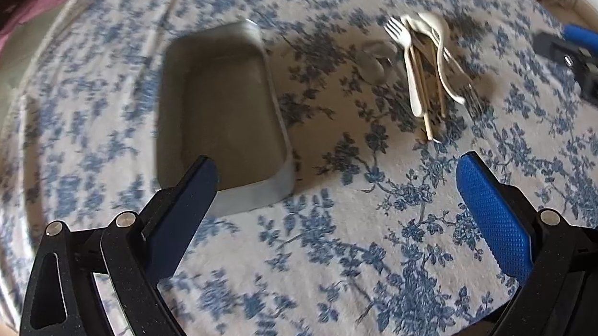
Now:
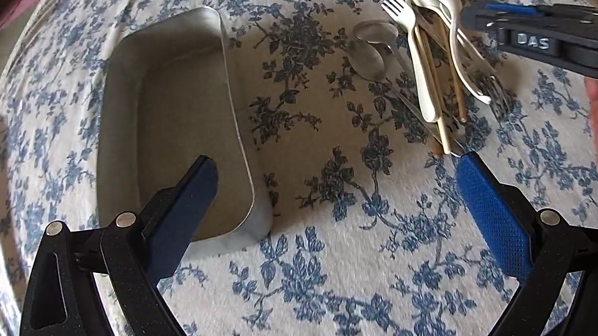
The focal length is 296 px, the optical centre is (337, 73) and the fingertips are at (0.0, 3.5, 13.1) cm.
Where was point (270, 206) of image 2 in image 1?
[294, 172]
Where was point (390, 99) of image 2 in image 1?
[388, 99]
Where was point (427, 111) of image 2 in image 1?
[416, 109]
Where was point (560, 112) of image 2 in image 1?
[528, 117]
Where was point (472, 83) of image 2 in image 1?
[453, 91]
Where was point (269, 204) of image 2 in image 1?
[293, 171]
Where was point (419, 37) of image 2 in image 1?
[413, 54]
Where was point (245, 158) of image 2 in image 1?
[283, 131]
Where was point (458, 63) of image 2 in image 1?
[442, 75]
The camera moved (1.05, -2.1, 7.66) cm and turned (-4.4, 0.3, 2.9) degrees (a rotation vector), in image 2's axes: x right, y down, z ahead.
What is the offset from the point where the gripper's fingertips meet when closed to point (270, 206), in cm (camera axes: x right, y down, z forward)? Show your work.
In image 1: (294, 172)
Lens distortion: too large to triangulate
Estimated depth ≈ 18.5 cm
Right of the camera ≈ -4.6 cm
Down from the camera ≈ 9.1 cm
From the fingertips = (right, down, depth) - fingertips = (-4.6, 9.1, 18.5) - (0.0, 3.5, 13.1) = (-4.6, 5.6, 5.4) cm
Between the fingers? no
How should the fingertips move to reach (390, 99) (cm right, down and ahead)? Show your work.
In image 1: (388, 99)
Lens distortion: small
Without the rotation = (388, 99) rotated by (4.4, -0.3, -2.9) degrees = (387, 74)
Shift in y = 74 - 99 = -25 px
Pixels from centre = 74 - 73 = 1 px
Depth = (focal length · move down - pixels from centre · move ahead) / shift = (296 · (-2.1) - 1 · 7.66) / (-25) = (-621.6 - 7.66) / (-25) = -629.26 / (-25) = 25.2 cm
Right of the camera = (x - centre x) · depth / focal length = (390 - 337) · 25.2 / 296 = 4.5 cm
Down from the camera = (y - centre y) · depth / focal length = (99 - 73) · 25.2 / 296 = 2.2 cm
From the fingertips = (right, down, depth) - fingertips = (4.5, 2.2, 25.2) - (0.0, 3.5, 13.1) = (4.5, -1.3, 12.1) cm
Between the fingers? no
